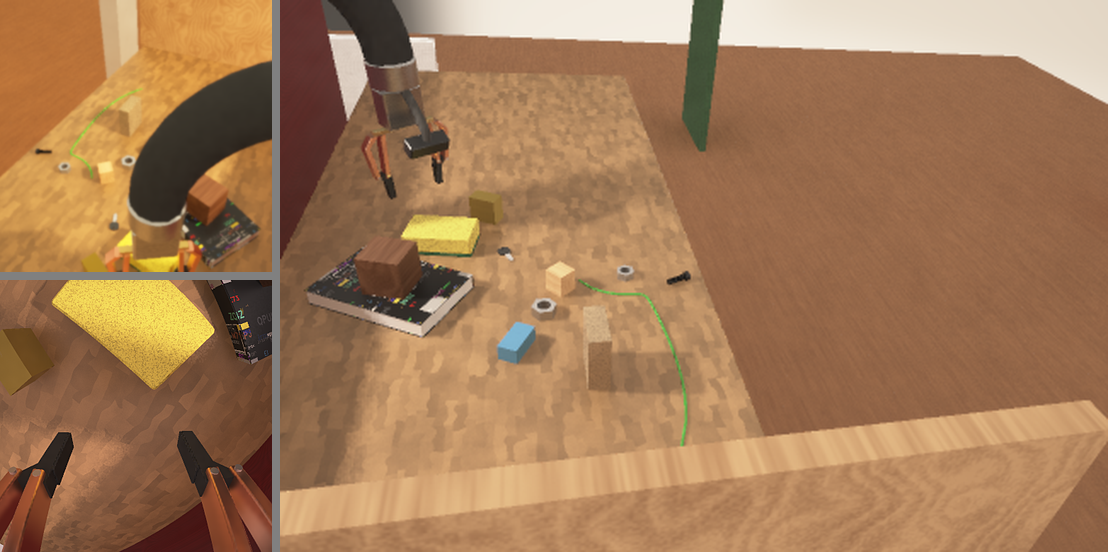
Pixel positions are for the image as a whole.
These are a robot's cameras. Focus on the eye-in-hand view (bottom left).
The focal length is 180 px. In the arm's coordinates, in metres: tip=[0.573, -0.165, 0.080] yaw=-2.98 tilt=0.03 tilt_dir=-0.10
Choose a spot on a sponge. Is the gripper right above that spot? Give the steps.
Sponge: at (137, 323)
Spot straight below the gripper: (127, 403)
Gap right in the picture ≈ 0.008 m
Gap up in the picture ≈ 0.075 m
Picture right, in the arm's axes = (cos(yaw), sin(yaw)) = (cos(-2.98), sin(-2.98)) = (-0.987, -0.161)
Picture up, in the arm's axes = (-sin(yaw), cos(yaw)) = (0.161, -0.987)
Move = gap right · picture right + gap up · picture up = 0.008 · (-0.987, -0.161) + 0.075 · (0.161, -0.987) = (0.004, -0.075) m
New position = tip + move = (0.573, -0.165) + (0.004, -0.075) = (0.577, -0.240) m
Length of the move = √(0.004² + (-0.075)²) = 0.075 m
Lined up (within 0.02 m)? 0.075 ≥ 0.02, so no
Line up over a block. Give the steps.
Block: at (17, 358)
Spot straight below the gripper: (127, 403)
Gap right in the picture ≈ -0.082 m
Gap up in the picture ≈ 0.056 m
Picture right, in the arm's axes = (cos(yaw), sin(yaw)) = (cos(-2.98), sin(-2.98)) = (-0.987, -0.161)
Picture up, in the arm's axes = (-sin(yaw), cos(yaw)) = (0.161, -0.987)
Move = gap right · picture right + gap up · picture up = -0.082 · (-0.987, -0.161) + 0.056 · (0.161, -0.987) = (0.090, -0.042) m
New position = tip + move = (0.573, -0.165) + (0.090, -0.042) = (0.663, -0.207) m
Length of the move = √(0.090² + (-0.042)²) = 0.099 m
Lined up to begin with (within 0.02 m)? 0.099 ≥ 0.02, so no
